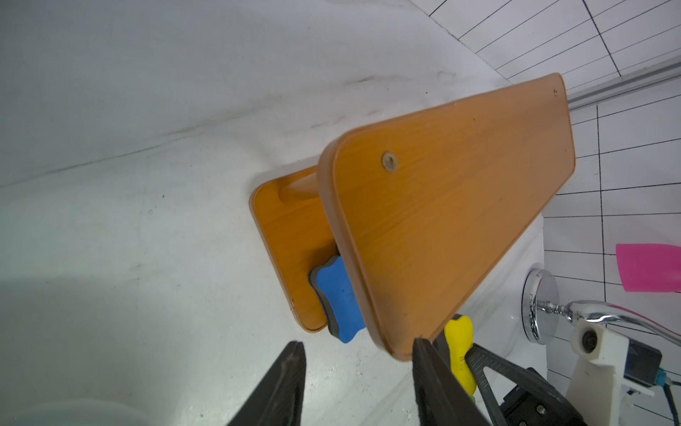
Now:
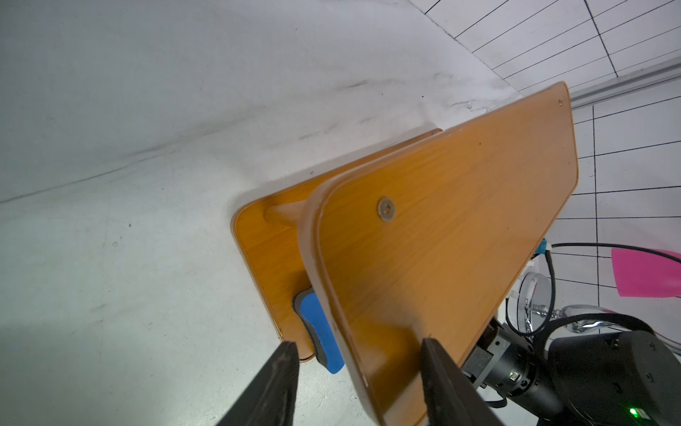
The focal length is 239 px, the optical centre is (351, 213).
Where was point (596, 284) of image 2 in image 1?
[602, 282]
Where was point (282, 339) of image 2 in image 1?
[294, 310]
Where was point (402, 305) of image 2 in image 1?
[403, 245]
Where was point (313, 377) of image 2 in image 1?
[323, 351]
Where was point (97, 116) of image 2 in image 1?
[138, 100]
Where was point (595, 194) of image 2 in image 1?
[600, 192]
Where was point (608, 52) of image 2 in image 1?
[609, 51]
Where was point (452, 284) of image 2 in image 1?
[448, 237]
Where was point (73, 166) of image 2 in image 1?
[118, 142]
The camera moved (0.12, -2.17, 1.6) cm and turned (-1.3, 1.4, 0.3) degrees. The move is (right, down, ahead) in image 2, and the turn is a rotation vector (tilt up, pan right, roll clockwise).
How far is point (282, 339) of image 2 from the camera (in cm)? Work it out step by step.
In image 1: (294, 310)
Lens distortion: small, but non-square pixels can throw off triangulation
Estimated depth ≈ 20.2 cm
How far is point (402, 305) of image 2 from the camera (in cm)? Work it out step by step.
In image 1: (403, 245)
Lens distortion: small
Corrected for the turn = (403, 245) rotated by (1.3, -1.4, -0.3) degrees = (397, 239)
Parallax in y = 239 - 305 = -66 px
Pixels from centre = 239 - 213 = 26 px
Depth = (focal length * move down - pixels from centre * move ahead) / parallax = (239 * (-2.17) - 26 * 1.6) / (-66) = (-518.63 - 41.6) / (-66) = -560.23 / (-66) = 8.5 cm
